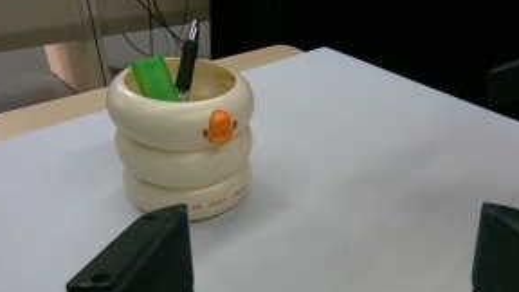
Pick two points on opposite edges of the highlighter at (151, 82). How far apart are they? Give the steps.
Actual span ≈ 2.3 cm
Edge pixels: (138, 87), (169, 76)
Span in pixels = √((169 - 138)² + (87 - 76)²) = 33 px
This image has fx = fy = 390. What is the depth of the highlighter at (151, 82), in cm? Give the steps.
Depth = focal length · actual span / span in pixels = 390 · 2.3 / 33 = 27.2 cm
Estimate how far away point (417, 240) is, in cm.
31.9
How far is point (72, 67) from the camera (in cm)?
177.6
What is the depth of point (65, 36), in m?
1.536
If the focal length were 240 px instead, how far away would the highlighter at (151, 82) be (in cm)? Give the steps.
Depth = focal length · actual span / span in pixels = 240 · 2.3 / 33 = 16.7 cm
